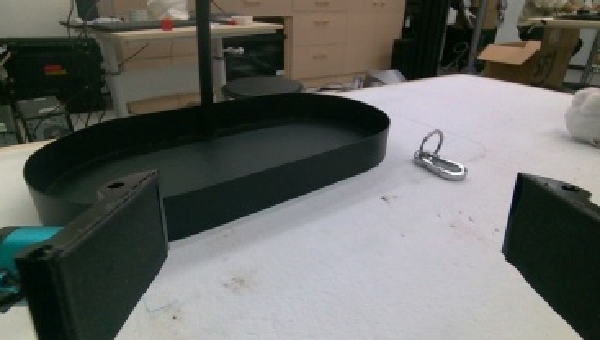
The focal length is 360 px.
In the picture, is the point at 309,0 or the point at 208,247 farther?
the point at 309,0

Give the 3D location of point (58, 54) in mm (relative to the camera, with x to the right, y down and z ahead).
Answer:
(-1512, -721, 2174)

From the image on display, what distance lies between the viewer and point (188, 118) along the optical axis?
338 millimetres

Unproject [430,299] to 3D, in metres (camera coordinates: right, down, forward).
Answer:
(0.063, 0.063, 0.172)

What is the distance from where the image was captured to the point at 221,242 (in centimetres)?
20.6

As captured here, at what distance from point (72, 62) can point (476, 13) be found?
11.273 ft

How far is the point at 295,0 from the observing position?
271.4 cm

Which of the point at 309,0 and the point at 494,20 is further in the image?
the point at 494,20

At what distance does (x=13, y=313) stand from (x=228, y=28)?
148.8cm

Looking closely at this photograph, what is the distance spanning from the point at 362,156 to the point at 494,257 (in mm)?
119

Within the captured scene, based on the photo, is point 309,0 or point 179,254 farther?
point 309,0

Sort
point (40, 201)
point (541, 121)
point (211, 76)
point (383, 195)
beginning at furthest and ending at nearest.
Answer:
point (541, 121)
point (211, 76)
point (383, 195)
point (40, 201)

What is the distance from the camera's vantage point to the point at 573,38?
80.72 inches

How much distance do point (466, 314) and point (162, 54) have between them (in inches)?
94.77

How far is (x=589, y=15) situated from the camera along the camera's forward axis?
1713 mm

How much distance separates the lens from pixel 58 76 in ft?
7.281

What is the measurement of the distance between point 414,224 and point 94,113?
8.749 feet

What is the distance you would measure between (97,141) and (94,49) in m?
2.422

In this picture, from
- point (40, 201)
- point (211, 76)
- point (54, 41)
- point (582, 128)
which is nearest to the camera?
point (40, 201)

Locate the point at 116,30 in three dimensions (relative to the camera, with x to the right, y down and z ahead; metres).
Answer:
(-0.668, -0.510, 1.272)

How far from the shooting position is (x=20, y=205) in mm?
243

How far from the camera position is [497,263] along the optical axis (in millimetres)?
197

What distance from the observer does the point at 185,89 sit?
1902mm
